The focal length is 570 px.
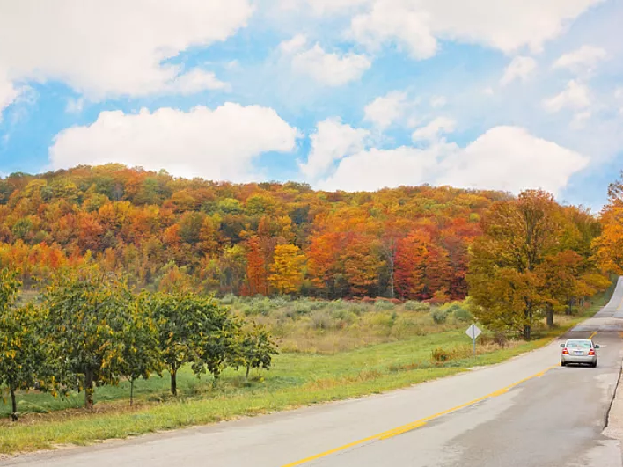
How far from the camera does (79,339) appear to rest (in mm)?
19961

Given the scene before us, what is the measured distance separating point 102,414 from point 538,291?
39.5 metres

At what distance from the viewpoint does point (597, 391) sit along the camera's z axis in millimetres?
19306

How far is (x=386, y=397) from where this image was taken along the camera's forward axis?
58.0ft

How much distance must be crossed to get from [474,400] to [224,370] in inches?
878

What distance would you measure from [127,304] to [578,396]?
16.1 meters

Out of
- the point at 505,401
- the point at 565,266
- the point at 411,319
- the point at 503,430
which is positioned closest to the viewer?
the point at 503,430

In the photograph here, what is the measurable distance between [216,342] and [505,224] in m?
32.2

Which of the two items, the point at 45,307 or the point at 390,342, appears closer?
the point at 45,307

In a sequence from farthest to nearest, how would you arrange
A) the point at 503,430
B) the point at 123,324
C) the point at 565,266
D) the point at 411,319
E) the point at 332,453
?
the point at 411,319 → the point at 565,266 → the point at 123,324 → the point at 503,430 → the point at 332,453

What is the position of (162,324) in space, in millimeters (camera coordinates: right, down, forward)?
(-6433, 3950, 24478)

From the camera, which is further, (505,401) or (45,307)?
(45,307)

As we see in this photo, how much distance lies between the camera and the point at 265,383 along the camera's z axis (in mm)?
28208

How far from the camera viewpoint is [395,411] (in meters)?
14.6

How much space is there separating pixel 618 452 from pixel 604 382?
13.6m

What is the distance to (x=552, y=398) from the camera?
1737 centimetres

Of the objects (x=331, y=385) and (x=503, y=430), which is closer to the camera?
(x=503, y=430)

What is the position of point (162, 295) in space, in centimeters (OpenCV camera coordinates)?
(-682, 286, 2595)

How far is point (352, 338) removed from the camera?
54.7 metres

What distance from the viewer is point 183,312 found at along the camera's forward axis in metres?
25.8

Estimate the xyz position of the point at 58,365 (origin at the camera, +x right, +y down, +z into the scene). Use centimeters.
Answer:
(-875, 457, 1965)

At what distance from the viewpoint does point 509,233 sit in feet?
163

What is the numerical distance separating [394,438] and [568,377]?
15769 mm
